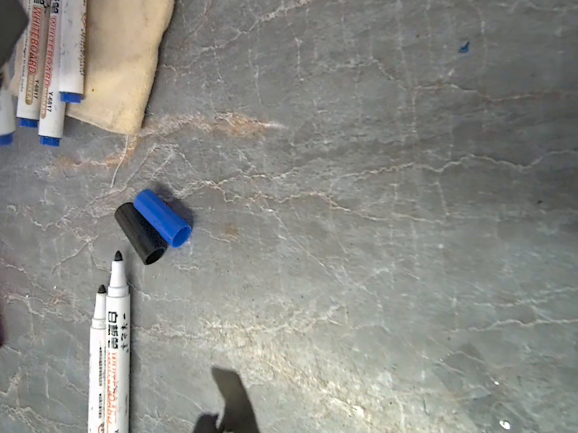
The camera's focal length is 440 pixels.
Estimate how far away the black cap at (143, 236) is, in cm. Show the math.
Real size ≈ 3.5 cm
Edge pixels: (123, 204), (158, 258)
Apparent size = √((158 - 123)² + (258 - 204)²) = 64 px
Distance from the camera = focal length · real size / apparent size = 440 · 3.5 / 64 = 24.1 cm
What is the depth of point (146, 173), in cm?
25.4
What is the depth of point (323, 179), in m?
0.20
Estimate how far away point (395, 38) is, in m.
0.18
